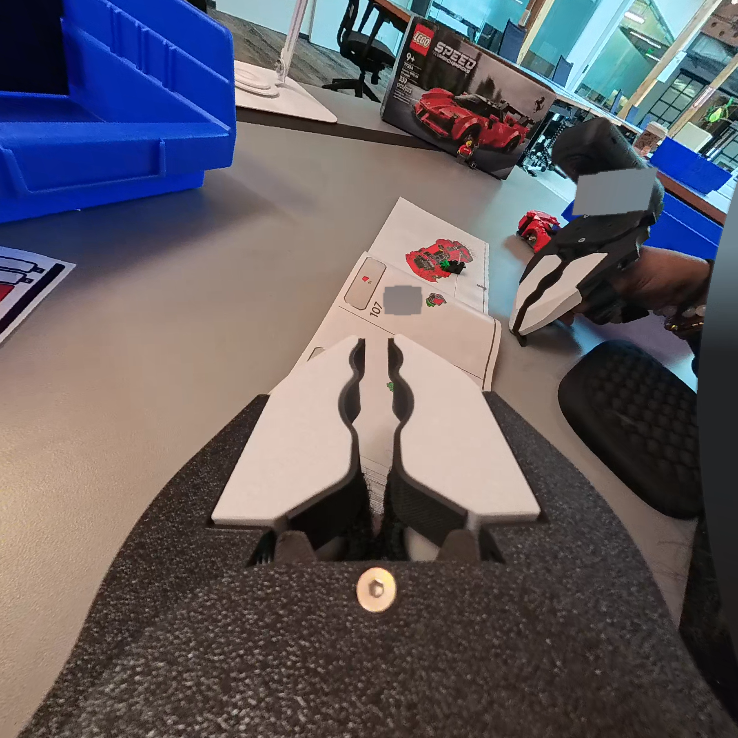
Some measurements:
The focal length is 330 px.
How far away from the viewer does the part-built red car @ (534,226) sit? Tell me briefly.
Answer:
About 0.441 m.
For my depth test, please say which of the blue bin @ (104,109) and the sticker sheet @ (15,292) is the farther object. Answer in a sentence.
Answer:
The blue bin is further.
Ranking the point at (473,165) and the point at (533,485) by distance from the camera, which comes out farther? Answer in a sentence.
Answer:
The point at (473,165) lies farther out.
